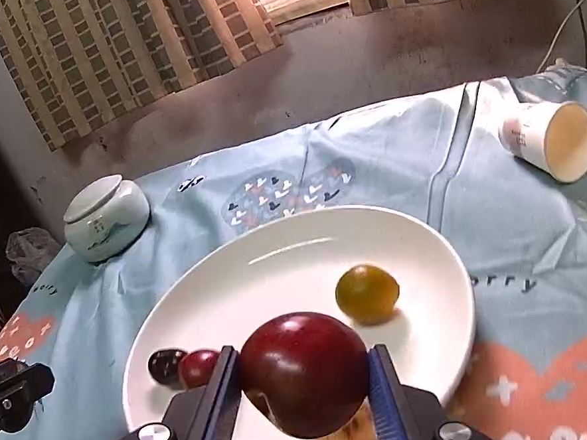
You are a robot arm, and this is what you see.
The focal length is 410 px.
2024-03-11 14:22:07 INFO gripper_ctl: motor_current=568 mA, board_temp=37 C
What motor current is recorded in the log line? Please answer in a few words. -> 568 mA
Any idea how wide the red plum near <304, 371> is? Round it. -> My estimate is 4 cm.
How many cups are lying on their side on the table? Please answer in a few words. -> One cup.
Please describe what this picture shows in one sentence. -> A gripper holds a shiny, dark red, rounded fruit-like object over a plate with other small round items, on a cloth-covered table that also holds a lidded jar and a cup lying on its side.
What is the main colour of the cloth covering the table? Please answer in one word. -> Blue
